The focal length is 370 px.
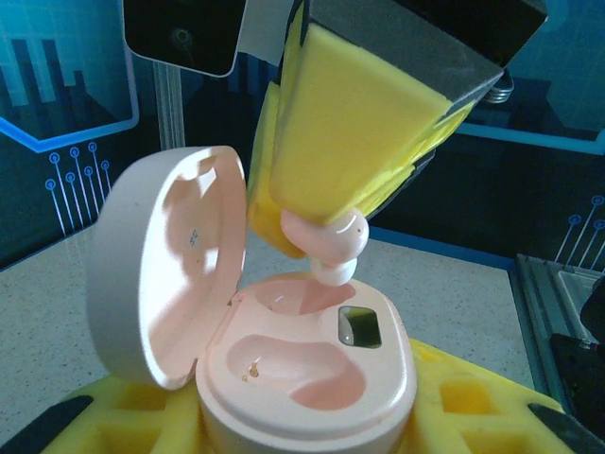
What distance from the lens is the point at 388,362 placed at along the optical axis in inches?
2.53

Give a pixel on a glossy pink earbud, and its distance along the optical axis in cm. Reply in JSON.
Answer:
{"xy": [326, 248], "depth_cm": 8.2}

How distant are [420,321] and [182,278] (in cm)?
46.6

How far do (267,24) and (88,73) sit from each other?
60.7 cm

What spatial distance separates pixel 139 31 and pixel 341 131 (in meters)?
0.105

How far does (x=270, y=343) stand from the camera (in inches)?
2.76

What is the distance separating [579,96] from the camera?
537 mm

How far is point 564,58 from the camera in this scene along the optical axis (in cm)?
52.6

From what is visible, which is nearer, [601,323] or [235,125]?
[601,323]

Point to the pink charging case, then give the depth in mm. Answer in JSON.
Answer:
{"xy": [312, 379], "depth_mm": 65}

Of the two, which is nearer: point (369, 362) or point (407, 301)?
point (369, 362)

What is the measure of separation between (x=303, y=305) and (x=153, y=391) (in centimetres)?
3.7

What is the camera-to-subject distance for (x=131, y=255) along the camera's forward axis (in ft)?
0.154

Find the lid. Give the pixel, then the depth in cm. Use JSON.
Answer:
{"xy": [162, 270], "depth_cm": 7.0}

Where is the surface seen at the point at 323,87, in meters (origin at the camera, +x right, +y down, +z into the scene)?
(0.004, -0.028, 0.073)

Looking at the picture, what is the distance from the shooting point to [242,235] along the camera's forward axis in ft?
0.323

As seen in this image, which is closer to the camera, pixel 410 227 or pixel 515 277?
pixel 515 277

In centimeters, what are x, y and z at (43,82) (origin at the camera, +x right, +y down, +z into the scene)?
(-38.8, -21.5, 54.6)

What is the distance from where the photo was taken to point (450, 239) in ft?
2.289

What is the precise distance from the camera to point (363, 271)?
584mm
